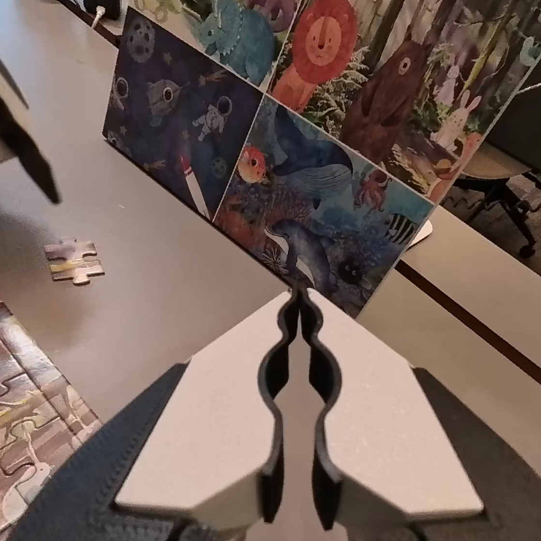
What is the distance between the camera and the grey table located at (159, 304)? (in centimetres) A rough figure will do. 28
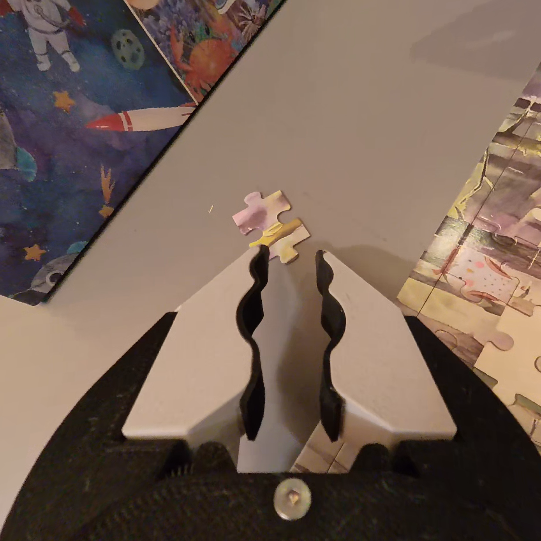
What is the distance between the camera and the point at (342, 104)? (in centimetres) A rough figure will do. 19
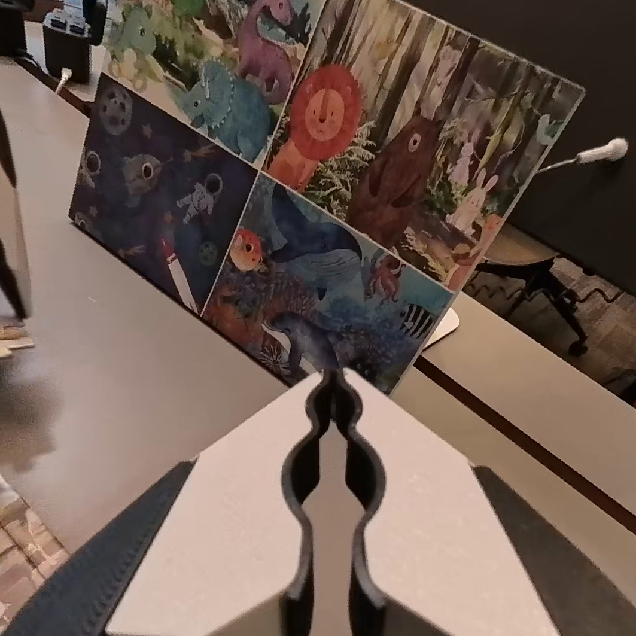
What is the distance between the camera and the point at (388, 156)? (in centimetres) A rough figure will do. 30
